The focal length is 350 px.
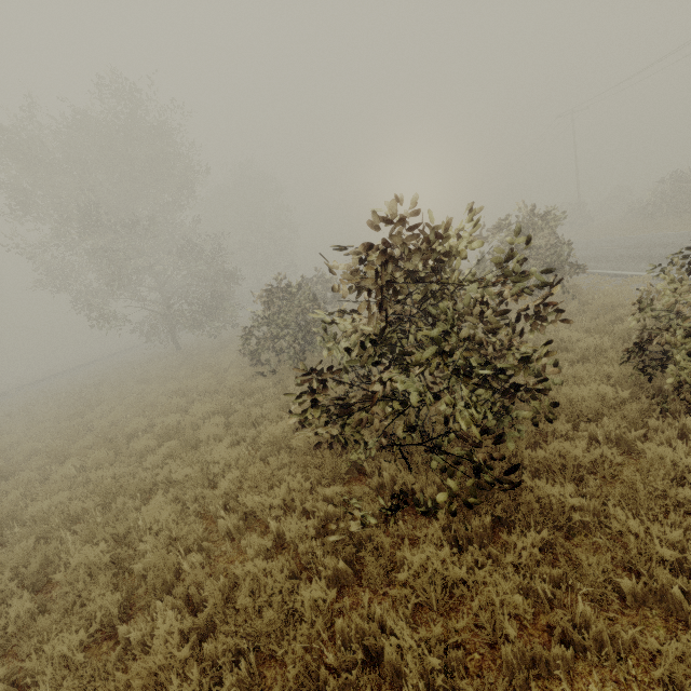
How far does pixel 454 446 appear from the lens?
5676 mm

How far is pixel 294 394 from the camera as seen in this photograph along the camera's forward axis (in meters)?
4.26

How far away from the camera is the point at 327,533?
16.0 feet

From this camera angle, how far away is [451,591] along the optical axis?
3.58 m

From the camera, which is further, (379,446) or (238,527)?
(379,446)

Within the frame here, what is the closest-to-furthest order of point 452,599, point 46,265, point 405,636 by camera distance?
point 405,636
point 452,599
point 46,265

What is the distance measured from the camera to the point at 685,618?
2828 millimetres

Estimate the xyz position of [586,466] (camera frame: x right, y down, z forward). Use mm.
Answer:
(3077, 1549, 4406)

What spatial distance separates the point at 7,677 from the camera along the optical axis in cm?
377

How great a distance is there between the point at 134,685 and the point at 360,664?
195 cm

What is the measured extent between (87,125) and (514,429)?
26.2 metres

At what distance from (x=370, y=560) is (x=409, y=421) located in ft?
5.48

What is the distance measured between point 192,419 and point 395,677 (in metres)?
8.39

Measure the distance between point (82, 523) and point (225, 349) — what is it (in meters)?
16.3

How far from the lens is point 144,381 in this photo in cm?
1855

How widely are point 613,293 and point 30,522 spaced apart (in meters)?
15.8

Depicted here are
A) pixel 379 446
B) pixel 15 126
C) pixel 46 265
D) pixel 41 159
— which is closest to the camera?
pixel 379 446

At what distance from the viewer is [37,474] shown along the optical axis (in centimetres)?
929

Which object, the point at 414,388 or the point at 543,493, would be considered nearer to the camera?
the point at 414,388

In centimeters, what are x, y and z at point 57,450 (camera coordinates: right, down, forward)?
(-865, 317, 1039)

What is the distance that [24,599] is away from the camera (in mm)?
4488

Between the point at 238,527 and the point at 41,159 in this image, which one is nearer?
the point at 238,527

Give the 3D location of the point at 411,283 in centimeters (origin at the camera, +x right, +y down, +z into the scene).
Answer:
(67, -63, 350)
